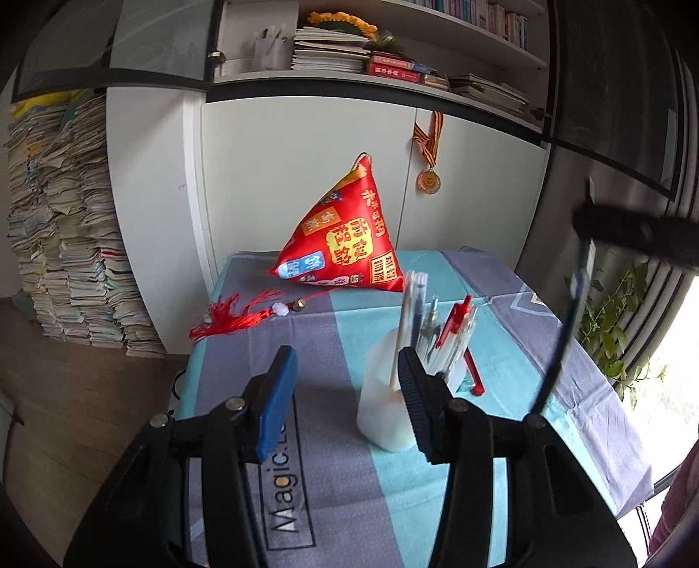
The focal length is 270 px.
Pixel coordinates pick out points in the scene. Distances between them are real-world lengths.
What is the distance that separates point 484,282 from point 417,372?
0.430 meters

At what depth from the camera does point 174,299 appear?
643 mm

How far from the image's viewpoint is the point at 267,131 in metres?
0.519

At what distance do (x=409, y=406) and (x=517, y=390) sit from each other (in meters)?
0.262

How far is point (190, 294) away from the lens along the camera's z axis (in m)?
0.647

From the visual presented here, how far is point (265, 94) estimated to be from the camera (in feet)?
1.569

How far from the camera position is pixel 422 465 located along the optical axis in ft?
0.640

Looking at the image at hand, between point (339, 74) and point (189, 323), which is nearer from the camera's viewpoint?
point (339, 74)

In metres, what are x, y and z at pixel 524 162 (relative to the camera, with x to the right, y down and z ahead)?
(0.561, -0.398, 0.667)

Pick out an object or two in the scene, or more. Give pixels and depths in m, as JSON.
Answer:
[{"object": "hanging medal", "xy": [428, 179], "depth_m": 0.647}, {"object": "striped tablecloth", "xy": [315, 331], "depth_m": 0.328}, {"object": "red pyramid-shaped cushion", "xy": [349, 236], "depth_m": 0.339}, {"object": "translucent white pen cup", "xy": [385, 401], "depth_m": 0.174}, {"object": "red tassel", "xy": [231, 316], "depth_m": 0.327}, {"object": "red pen", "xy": [472, 369], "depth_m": 0.290}]

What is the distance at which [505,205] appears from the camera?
0.749 m

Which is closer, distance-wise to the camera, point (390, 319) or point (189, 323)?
point (390, 319)

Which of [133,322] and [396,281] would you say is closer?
[396,281]

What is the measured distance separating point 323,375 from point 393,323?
0.123 metres

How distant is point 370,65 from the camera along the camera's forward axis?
0.482 meters

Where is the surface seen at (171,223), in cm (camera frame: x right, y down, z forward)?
(-42.9, -14.8, 52.5)

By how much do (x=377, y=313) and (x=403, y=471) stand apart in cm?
21.6

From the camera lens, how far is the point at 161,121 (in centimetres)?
38.6
